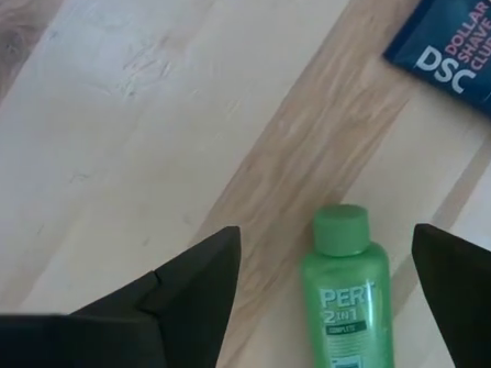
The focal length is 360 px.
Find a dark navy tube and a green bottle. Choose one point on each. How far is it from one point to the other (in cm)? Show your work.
Dark navy tube: pixel (458, 45), depth ≈ 14.7 cm
Green bottle: pixel (346, 268), depth ≈ 13.9 cm
Gap across the image ≈ 10.2 cm
Depth gap = 14.7 − 13.9 = 0.8 cm
Straight-line distance = √(gap across the image² + depth gap²) = √(10.2² + 0.8²) = 10.2 cm
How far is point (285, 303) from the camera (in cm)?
16.5
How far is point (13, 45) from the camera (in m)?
0.127
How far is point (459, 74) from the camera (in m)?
0.147
